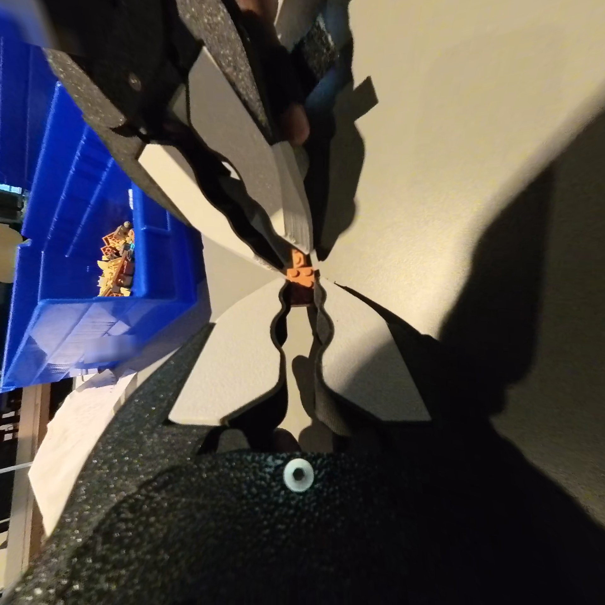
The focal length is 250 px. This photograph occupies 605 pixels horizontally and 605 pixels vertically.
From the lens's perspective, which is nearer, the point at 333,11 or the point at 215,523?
the point at 215,523

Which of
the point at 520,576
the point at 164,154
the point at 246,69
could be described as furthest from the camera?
the point at 164,154

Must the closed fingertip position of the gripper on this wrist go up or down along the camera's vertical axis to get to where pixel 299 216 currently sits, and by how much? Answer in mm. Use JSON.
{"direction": "up", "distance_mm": 33}

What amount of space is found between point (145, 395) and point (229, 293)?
5.70 inches

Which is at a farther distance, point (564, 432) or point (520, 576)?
point (564, 432)

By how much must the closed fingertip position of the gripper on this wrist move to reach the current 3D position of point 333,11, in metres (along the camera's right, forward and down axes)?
(0.021, 0.024, -0.181)

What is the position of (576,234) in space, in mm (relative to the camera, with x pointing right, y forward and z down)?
(94, 87, -23)

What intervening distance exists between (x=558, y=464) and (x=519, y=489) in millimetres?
16

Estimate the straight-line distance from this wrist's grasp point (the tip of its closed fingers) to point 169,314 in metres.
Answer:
0.159

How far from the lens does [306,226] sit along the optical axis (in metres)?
0.134

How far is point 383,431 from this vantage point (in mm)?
61

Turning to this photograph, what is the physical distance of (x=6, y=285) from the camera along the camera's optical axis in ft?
6.098

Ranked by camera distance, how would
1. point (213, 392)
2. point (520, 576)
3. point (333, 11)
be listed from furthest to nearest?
point (333, 11) > point (213, 392) > point (520, 576)

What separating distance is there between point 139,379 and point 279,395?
1.003ft

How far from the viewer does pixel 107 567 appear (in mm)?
38

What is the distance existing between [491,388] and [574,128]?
0.320ft

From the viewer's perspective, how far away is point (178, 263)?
224 mm

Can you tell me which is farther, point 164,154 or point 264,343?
point 164,154

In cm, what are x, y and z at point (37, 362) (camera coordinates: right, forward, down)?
(-25.6, 24.4, 5.8)

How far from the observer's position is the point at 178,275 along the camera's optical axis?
22.1 centimetres

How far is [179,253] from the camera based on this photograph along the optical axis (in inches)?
9.14

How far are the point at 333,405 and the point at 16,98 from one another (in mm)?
640

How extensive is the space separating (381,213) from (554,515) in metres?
0.133

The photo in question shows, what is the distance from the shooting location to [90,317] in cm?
18.9

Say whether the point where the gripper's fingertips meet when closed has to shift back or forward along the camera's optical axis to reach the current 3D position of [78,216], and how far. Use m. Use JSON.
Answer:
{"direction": "forward", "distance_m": 0.198}

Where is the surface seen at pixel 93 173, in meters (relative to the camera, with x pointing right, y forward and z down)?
(-0.241, 0.292, -0.148)

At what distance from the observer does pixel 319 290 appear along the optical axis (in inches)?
4.54
